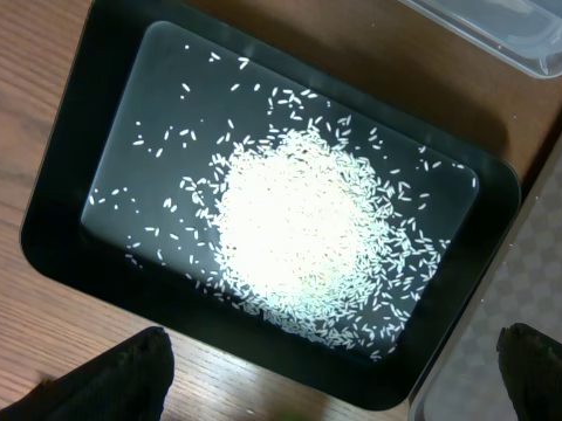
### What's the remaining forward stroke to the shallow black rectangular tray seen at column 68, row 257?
14.6 centimeters

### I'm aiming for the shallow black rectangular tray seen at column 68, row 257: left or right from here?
Left

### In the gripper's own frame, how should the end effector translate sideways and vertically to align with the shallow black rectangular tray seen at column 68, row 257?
18.1 centimeters to the left, then 7.0 centimeters down

